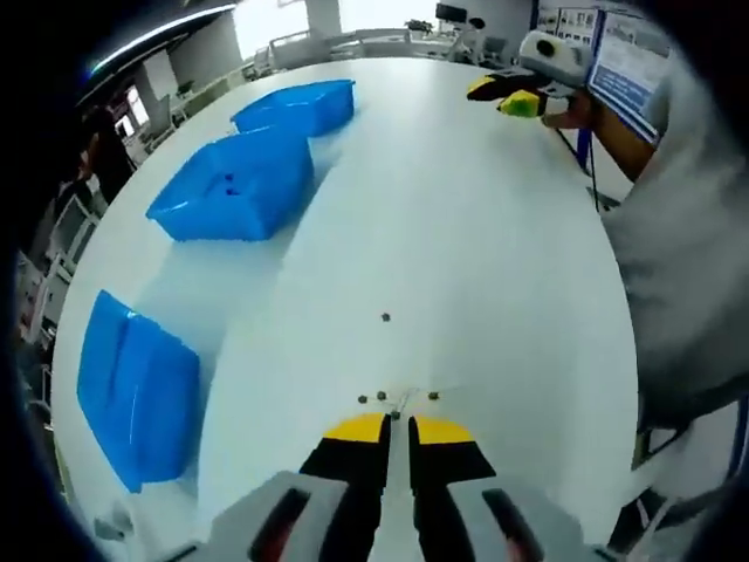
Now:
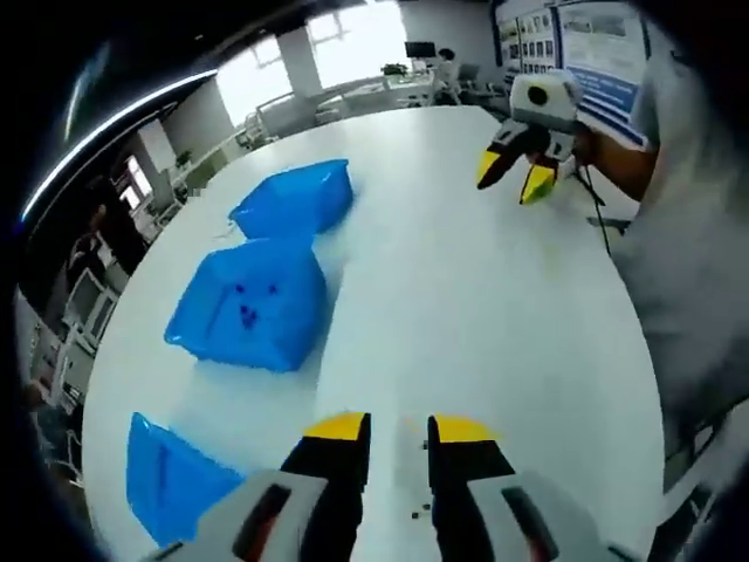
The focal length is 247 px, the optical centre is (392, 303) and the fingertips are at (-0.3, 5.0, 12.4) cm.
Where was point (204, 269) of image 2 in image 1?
[197, 155]
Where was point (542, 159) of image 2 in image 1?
[533, 90]
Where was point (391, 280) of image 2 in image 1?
[376, 176]
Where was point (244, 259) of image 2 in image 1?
[238, 149]
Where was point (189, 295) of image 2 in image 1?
[179, 176]
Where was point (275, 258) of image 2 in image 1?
[268, 146]
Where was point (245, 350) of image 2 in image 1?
[223, 220]
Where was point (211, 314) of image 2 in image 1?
[198, 197]
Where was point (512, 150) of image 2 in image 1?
[509, 82]
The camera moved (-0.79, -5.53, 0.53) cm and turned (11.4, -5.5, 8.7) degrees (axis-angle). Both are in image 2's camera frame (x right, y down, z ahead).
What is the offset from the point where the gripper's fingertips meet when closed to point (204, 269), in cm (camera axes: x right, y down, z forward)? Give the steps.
Match in image 1: (197, 155)
Lens distortion: too large to triangulate
Depth by eye ~ 23.6 cm
Right of the camera ~ -23.1 cm
Down from the camera ~ -4.2 cm
Offset = (right, down, depth) - fingertips = (-23.1, -4.2, 23.6) - (-0.3, 5.0, 12.4) = (-22.8, -9.2, 11.2) cm
Between the fingers? no
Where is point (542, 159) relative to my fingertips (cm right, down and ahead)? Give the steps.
Match in image 1: (533, 90)
Lens distortion: too large to triangulate
Depth by eye ~ 17.5 cm
Right of the camera ~ 14.5 cm
Down from the camera ~ -13.9 cm
Offset = (right, down, depth) - fingertips = (14.5, -13.9, 17.5) - (-0.3, 5.0, 12.4) = (14.8, -18.9, 5.1) cm
Between the fingers? no
